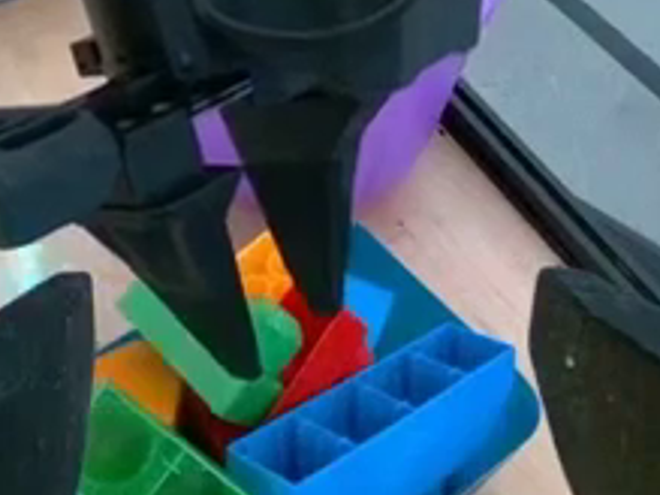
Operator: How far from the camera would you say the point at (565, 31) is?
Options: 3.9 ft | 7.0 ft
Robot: 7.0 ft
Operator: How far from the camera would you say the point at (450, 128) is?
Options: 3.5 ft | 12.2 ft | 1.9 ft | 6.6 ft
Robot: 1.9 ft
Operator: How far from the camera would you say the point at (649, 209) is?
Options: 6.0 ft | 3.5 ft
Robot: 6.0 ft
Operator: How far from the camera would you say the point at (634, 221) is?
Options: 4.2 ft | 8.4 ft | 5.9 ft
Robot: 5.9 ft
